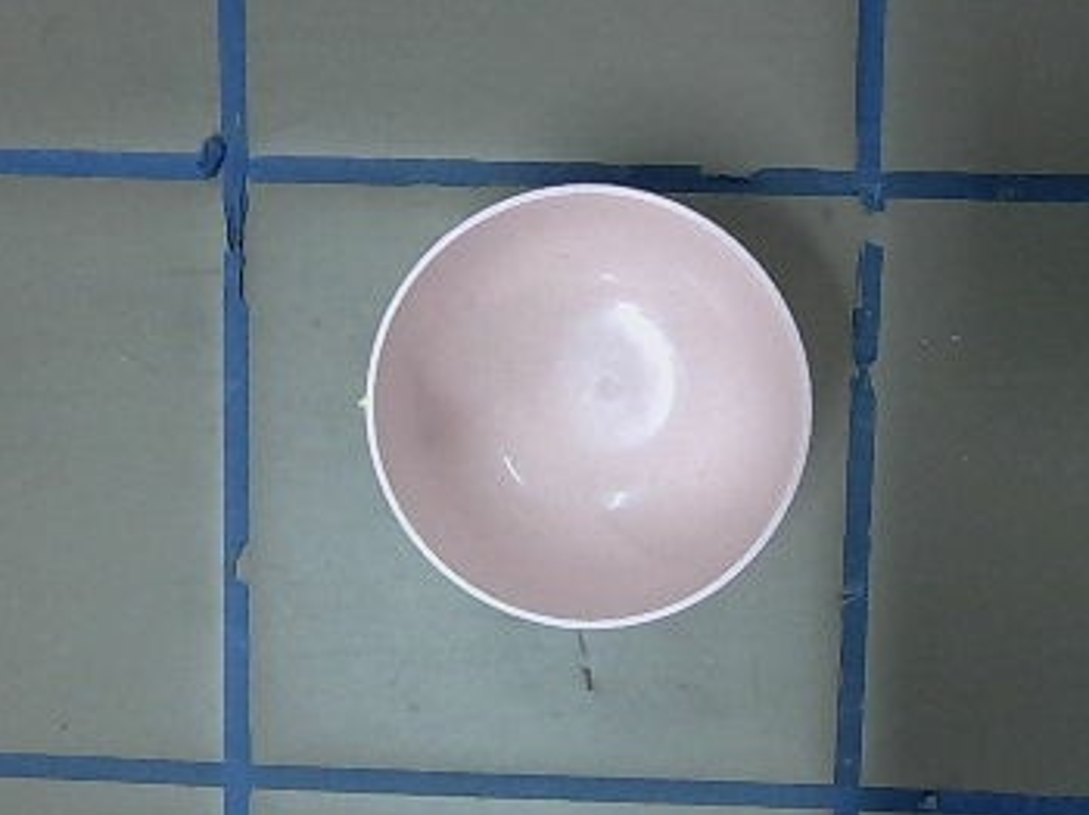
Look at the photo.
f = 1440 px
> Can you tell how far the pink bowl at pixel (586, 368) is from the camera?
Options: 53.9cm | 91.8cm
53.9cm
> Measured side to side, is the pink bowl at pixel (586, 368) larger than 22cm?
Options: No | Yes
No
